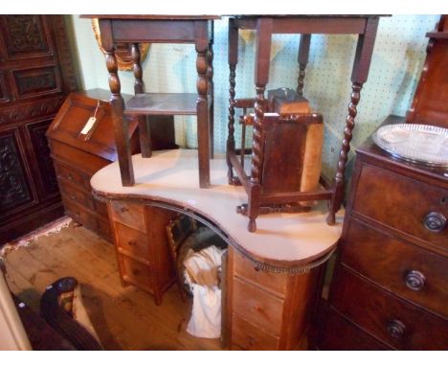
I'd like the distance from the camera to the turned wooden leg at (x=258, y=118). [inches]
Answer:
55.3 in
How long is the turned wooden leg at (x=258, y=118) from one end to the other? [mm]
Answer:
671 mm
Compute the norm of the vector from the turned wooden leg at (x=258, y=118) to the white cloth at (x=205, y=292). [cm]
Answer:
91.3 cm
